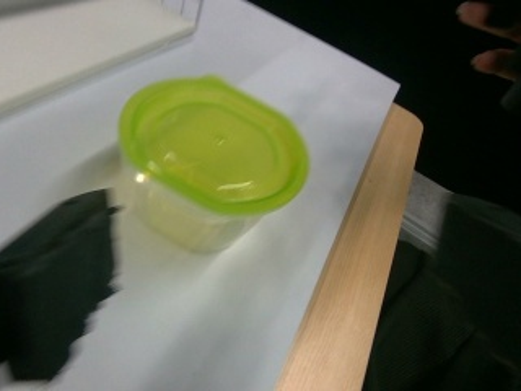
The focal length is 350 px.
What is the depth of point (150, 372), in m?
0.16
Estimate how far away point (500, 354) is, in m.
0.07
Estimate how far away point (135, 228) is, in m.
0.21
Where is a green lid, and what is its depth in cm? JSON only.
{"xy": [205, 140], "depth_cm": 19.1}
